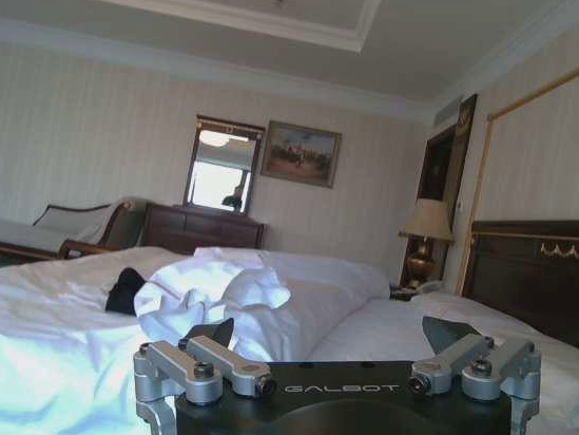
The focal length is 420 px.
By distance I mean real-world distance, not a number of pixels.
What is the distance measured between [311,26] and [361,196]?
5.824ft

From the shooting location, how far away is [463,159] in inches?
130.52

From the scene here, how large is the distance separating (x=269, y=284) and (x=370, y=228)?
3492mm

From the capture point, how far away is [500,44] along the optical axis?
291.0cm

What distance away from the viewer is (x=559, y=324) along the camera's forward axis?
68.51 inches

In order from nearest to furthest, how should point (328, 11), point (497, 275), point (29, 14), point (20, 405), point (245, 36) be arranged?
point (20, 405), point (497, 275), point (328, 11), point (245, 36), point (29, 14)

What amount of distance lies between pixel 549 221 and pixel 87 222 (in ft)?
13.403

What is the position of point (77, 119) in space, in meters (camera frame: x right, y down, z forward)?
(-2.230, -1.026, 4.490)

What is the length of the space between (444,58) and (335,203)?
176.5 cm

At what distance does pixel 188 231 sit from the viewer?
401.0cm

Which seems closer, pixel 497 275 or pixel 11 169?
pixel 497 275

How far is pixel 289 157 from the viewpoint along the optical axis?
4.474 m

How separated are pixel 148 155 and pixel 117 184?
442 mm

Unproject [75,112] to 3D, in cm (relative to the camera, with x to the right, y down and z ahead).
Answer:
(-225.2, -110.3, 449.2)

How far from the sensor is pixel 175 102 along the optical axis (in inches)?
176.80

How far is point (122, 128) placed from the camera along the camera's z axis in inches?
176.71

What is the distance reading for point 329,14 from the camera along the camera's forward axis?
3.265 metres

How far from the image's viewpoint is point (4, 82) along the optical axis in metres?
4.499

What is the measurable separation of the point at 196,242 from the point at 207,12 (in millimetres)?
2008

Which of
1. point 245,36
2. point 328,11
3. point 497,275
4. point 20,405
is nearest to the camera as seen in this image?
point 20,405

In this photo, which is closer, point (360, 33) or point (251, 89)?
point (360, 33)

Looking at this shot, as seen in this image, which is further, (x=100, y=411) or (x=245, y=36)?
(x=245, y=36)

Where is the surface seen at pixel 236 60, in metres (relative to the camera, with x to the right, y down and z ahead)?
(-0.535, -1.598, 4.319)
